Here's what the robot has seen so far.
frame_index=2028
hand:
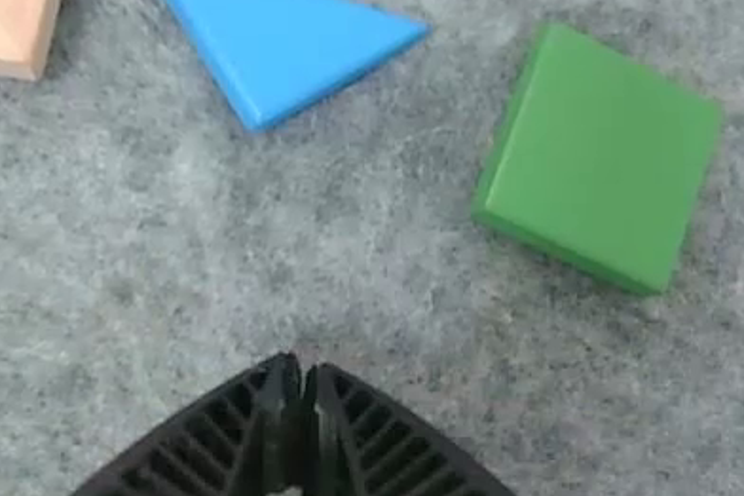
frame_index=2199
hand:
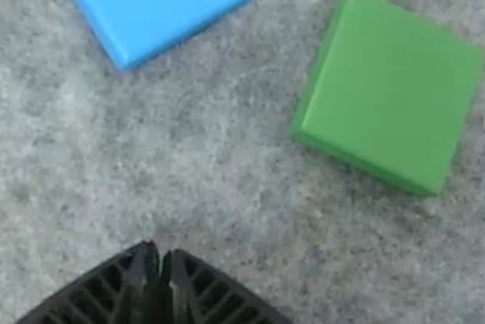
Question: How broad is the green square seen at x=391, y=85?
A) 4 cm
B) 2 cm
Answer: A)

